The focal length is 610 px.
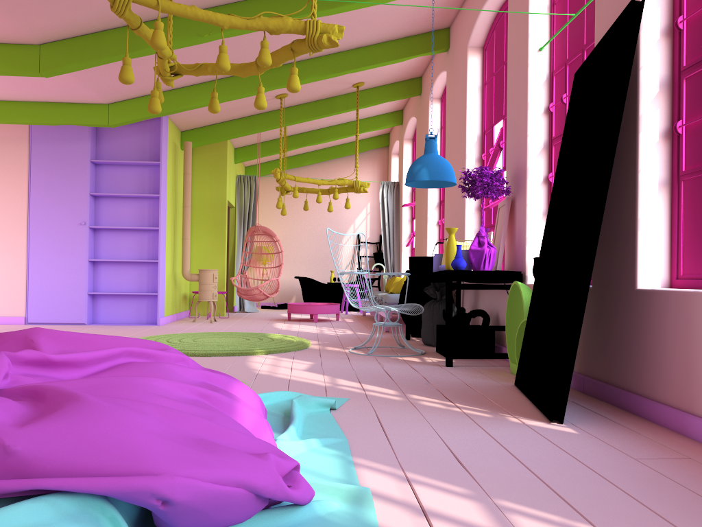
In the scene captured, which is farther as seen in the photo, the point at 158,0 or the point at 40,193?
the point at 40,193

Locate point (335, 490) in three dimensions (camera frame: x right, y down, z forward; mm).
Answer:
(-52, 739, 2040)

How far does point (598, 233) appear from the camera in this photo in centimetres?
313

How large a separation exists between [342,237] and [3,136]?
753 centimetres

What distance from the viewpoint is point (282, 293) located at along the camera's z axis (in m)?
14.2

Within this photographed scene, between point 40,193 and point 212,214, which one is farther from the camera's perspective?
point 212,214

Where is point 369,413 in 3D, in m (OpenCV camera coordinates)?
(0.10, 0.78, 3.33)

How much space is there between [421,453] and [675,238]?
1.98 metres

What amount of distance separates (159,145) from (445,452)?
7573 millimetres

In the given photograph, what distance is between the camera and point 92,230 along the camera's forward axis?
877 cm

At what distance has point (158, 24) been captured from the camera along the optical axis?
148 inches

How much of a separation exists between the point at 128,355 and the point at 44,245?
23.2 ft

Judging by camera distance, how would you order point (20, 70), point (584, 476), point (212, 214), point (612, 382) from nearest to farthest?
point (584, 476), point (612, 382), point (20, 70), point (212, 214)

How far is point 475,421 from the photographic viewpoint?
10.4 feet

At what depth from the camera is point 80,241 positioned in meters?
8.59

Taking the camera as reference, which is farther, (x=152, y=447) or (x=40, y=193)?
(x=40, y=193)

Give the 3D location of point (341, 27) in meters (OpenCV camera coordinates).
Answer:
(-0.06, -1.65, 4.12)

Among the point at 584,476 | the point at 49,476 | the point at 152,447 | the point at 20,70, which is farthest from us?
the point at 20,70

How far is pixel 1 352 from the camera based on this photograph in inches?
74.5

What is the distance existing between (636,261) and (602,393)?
2.87 feet

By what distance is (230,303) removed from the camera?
482 inches

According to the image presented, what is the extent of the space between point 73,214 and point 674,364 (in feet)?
26.0

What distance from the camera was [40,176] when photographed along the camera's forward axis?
8.56 meters
